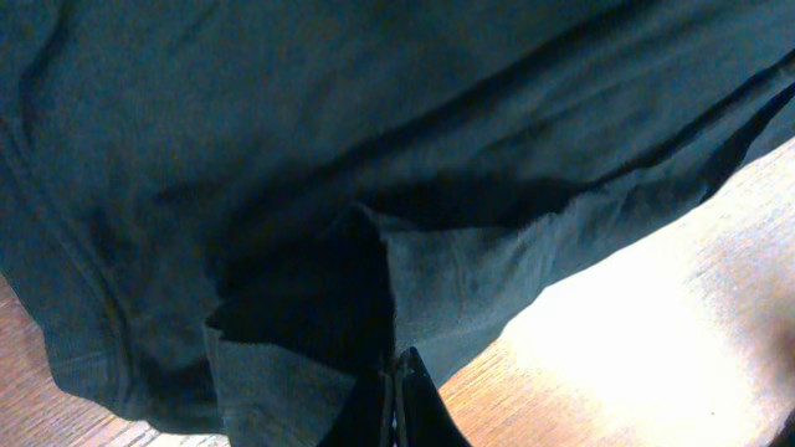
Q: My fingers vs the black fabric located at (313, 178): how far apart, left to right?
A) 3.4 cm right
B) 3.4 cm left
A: B
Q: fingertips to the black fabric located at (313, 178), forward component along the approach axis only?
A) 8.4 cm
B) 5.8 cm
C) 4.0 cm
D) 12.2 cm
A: A
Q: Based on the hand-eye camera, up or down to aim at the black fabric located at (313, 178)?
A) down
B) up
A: B
